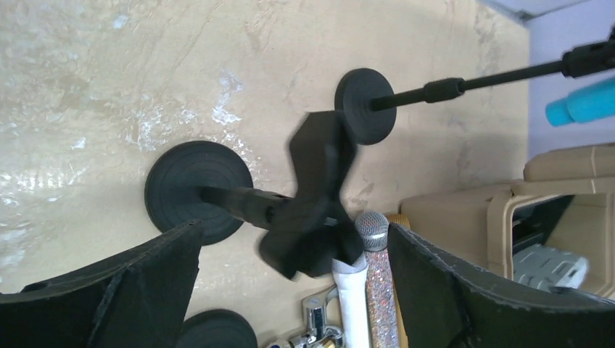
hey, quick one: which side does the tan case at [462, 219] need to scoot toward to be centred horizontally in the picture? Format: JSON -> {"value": "left"}
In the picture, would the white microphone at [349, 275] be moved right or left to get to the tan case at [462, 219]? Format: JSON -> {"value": "right"}
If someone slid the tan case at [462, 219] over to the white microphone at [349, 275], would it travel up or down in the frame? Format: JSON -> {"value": "down"}
